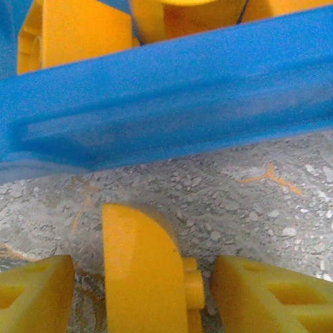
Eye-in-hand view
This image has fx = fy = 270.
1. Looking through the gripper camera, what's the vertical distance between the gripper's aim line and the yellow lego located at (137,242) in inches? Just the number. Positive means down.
-1
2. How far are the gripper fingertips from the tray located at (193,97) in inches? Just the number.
3
